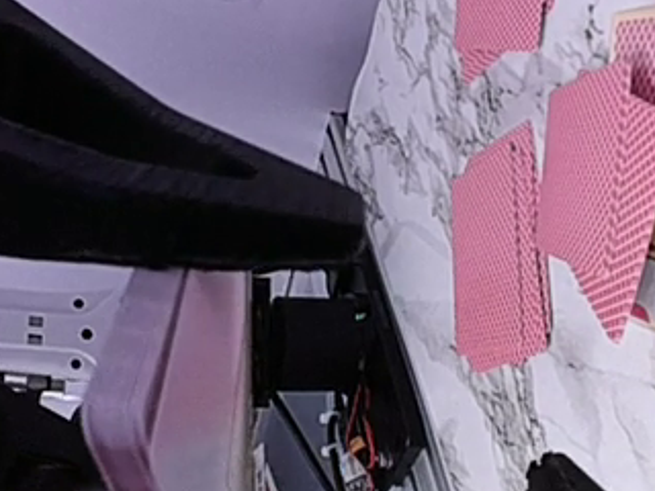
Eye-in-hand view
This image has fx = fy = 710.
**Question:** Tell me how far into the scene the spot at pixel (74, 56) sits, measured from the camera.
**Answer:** The spot at pixel (74, 56) has a depth from the camera of 0.101m.

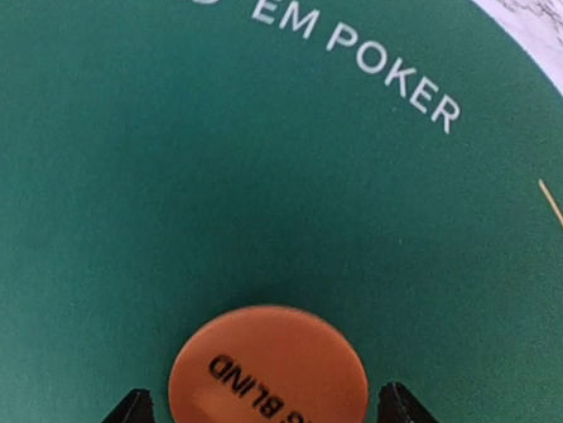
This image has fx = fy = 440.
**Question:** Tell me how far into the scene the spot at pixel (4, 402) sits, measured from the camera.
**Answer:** The spot at pixel (4, 402) has a depth from the camera of 0.096m.

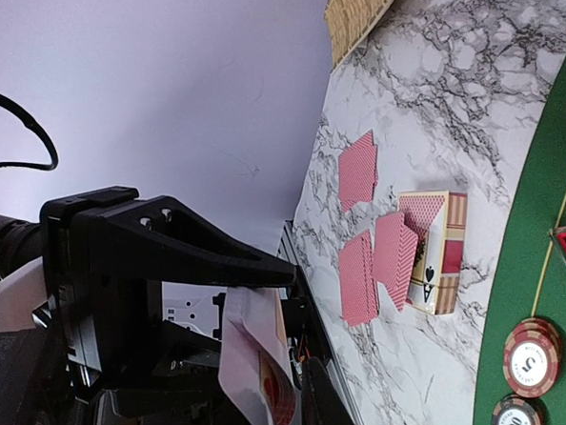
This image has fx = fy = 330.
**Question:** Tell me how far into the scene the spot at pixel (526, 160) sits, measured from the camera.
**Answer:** The spot at pixel (526, 160) has a depth from the camera of 0.163m.

